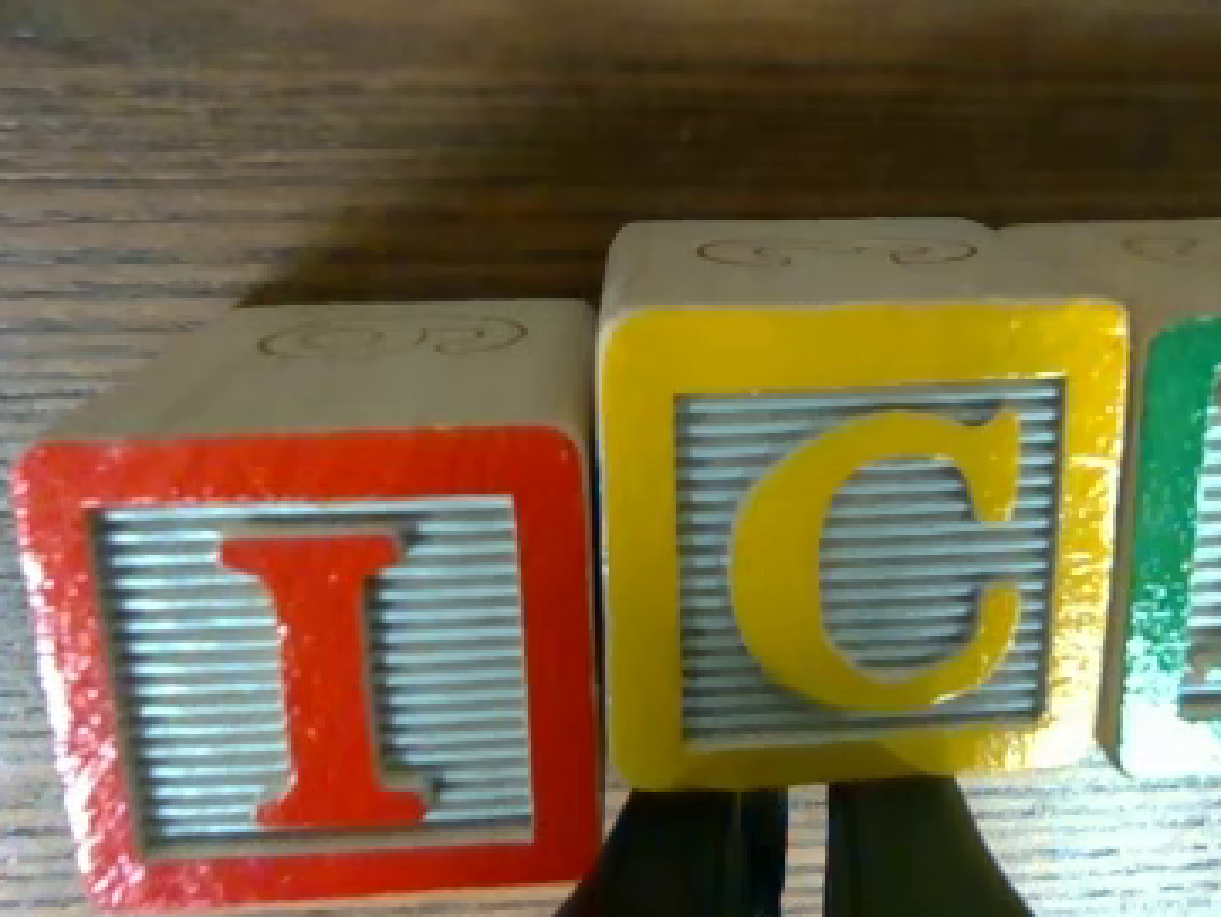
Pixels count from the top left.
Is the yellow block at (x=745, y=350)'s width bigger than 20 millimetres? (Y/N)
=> Y
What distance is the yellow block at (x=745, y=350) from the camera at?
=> Somewhere near 0.062 metres.
